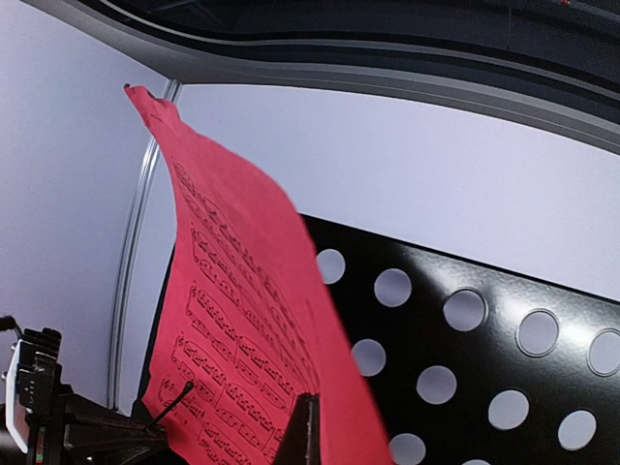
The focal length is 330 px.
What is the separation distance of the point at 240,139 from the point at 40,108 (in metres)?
0.426

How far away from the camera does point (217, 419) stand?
0.668ft

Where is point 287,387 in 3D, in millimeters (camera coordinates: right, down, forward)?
(-17, 95, 185)

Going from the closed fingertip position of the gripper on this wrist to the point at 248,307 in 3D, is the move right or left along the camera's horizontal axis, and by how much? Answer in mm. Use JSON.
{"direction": "left", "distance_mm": 43}

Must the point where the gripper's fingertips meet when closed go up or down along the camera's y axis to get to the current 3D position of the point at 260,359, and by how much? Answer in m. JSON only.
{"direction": "down", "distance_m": 0.028}

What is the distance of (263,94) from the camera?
0.611 meters

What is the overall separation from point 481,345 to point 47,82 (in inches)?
29.79

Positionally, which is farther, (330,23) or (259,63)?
(259,63)

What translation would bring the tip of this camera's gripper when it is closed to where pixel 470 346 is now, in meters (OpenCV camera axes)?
(0.081, 0.007, 0.062)

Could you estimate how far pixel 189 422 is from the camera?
0.212m

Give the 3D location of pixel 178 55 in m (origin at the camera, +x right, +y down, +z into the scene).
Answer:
(-1.207, -1.548, 2.462)

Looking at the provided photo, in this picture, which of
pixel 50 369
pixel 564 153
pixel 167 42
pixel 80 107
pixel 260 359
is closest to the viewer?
pixel 50 369

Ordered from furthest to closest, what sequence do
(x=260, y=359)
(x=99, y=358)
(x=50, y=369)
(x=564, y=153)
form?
(x=99, y=358)
(x=564, y=153)
(x=260, y=359)
(x=50, y=369)

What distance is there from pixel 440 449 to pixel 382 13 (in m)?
2.604

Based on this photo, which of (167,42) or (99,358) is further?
(167,42)

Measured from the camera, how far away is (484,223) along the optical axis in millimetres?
431

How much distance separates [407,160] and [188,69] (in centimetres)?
276.0

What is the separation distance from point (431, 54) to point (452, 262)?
2161 millimetres

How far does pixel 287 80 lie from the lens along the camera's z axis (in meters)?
2.457

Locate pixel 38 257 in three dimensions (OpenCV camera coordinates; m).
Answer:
(-0.587, 0.057, 0.524)

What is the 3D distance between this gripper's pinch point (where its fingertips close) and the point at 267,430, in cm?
12.6

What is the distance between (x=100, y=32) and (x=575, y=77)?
11.802 ft

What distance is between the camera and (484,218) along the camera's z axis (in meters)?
0.432

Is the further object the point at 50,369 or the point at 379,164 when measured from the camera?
the point at 379,164

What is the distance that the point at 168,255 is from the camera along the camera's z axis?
28.03 inches

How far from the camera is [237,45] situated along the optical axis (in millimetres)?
2308

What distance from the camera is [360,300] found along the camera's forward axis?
0.190m
